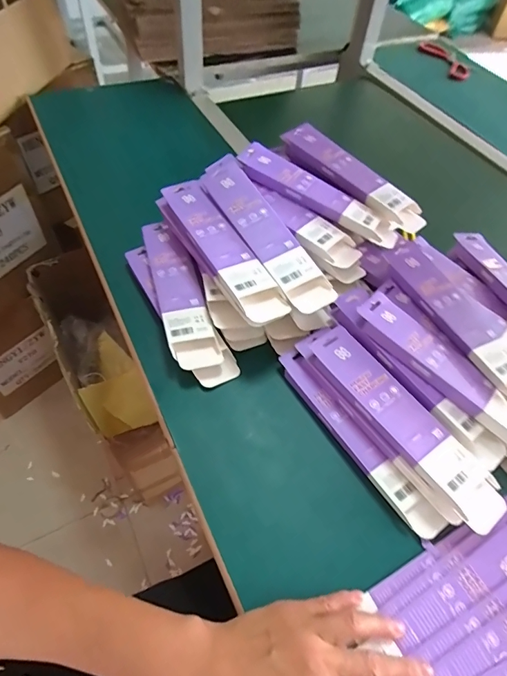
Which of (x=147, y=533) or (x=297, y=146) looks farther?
(x=147, y=533)

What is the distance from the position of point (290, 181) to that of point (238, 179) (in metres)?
0.071

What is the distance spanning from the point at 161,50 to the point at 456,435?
1.005 m

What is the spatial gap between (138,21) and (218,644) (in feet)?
3.389

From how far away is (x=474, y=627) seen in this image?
0.335 metres

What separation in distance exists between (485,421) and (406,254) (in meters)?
0.211

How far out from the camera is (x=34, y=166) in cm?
100.1

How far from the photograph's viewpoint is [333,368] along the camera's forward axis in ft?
1.387

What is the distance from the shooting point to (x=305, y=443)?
1.422ft

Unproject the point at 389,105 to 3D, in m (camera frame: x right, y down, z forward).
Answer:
(0.345, -0.590, 1.037)

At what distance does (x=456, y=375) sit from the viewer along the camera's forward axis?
0.409m

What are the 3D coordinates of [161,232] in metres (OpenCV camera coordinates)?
(-0.121, -0.138, 0.534)

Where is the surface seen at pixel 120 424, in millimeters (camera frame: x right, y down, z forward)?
(-278, 182, 855)

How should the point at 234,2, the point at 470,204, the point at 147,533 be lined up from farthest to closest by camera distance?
1. the point at 470,204
2. the point at 147,533
3. the point at 234,2

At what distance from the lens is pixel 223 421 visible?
0.449 m

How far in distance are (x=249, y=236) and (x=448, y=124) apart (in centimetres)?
61.4

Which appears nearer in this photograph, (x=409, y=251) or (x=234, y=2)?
(x=409, y=251)

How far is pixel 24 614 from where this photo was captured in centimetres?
30.7

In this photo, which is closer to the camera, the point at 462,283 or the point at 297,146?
the point at 462,283

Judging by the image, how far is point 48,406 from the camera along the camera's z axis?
118.8cm

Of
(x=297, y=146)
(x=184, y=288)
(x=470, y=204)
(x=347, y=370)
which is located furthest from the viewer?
(x=470, y=204)

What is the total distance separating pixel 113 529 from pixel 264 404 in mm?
789

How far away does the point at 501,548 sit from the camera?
0.372 m
